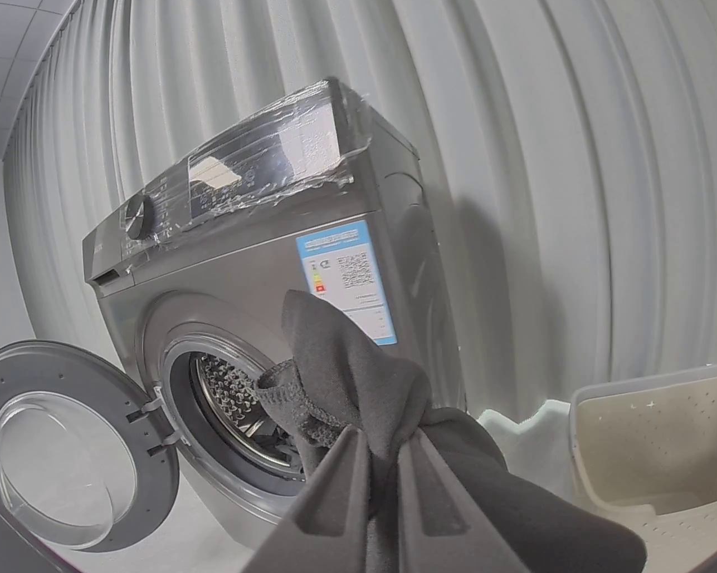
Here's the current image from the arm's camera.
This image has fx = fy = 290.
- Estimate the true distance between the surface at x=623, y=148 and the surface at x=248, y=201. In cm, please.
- 86.2 centimeters.
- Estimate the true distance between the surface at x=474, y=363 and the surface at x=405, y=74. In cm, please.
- 86.2 centimeters.
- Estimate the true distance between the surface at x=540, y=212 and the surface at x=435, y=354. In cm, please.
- 59.4 centimeters.
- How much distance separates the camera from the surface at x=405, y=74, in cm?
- 65.9 centimeters.
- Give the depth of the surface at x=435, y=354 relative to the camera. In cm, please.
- 34.5 centimeters.
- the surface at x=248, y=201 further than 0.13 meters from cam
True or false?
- True.
